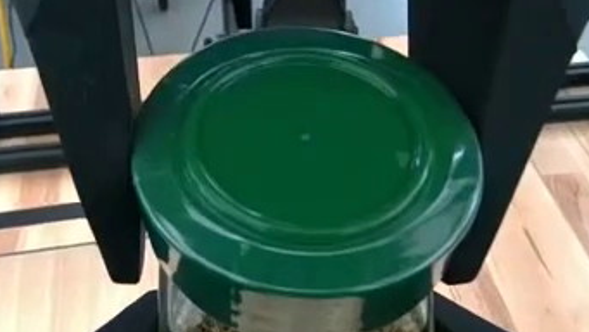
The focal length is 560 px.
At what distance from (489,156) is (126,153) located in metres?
0.049

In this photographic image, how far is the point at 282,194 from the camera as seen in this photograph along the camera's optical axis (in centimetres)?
6.7

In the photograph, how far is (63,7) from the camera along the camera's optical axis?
0.063 metres

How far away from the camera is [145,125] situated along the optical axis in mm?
71

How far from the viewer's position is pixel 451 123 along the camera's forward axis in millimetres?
76

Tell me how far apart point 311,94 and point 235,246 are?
0.082 feet

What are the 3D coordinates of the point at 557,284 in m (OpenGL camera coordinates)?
(0.218, -0.100, -0.483)

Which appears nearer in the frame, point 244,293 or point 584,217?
point 244,293

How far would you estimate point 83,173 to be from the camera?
7.0 centimetres

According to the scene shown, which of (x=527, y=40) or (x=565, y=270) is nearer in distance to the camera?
(x=527, y=40)

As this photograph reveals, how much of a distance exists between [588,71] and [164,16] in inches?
70.49

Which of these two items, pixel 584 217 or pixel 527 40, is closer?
pixel 527 40

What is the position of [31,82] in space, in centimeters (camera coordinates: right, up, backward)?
(-31.7, 10.1, -65.6)

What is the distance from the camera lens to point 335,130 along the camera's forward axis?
0.073 m

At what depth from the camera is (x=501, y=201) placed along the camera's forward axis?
0.082m

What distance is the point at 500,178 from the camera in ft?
0.265

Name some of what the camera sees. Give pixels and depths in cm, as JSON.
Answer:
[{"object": "green-lidded spice jar", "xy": [303, 184], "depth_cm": 6.8}]
